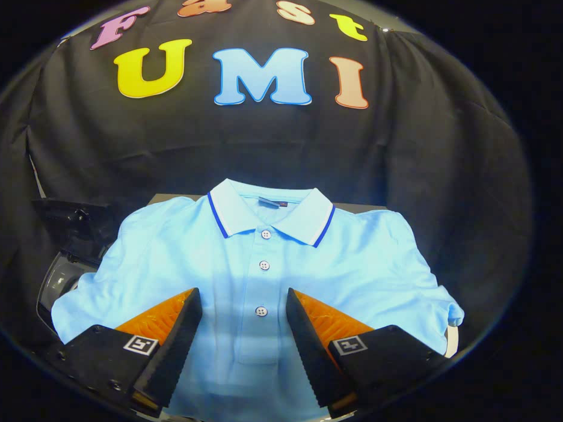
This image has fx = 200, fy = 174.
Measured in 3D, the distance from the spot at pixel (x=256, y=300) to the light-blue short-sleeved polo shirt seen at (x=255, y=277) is 2.5 centimeters.
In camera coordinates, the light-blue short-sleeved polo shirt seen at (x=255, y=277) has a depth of 16.5 centimeters.
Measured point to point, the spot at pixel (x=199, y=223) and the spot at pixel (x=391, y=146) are 87.9 centimeters apart.
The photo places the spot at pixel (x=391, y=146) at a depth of 74.8 centimeters.
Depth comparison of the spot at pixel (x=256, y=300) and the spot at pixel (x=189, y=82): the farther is the spot at pixel (x=189, y=82).
